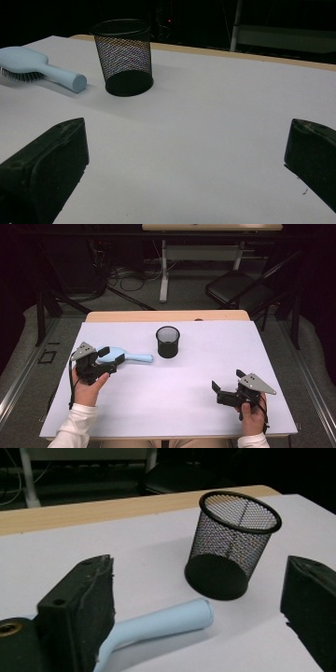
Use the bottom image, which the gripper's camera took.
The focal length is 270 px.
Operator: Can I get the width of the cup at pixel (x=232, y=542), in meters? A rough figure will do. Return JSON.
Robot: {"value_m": 0.07}
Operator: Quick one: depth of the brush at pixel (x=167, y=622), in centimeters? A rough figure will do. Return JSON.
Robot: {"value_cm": 25}
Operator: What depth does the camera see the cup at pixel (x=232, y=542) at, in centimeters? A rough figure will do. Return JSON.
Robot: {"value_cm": 27}
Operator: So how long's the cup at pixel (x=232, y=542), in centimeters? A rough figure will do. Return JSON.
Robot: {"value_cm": 13}
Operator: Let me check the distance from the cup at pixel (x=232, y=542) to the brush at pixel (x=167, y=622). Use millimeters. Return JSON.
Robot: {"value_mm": 101}
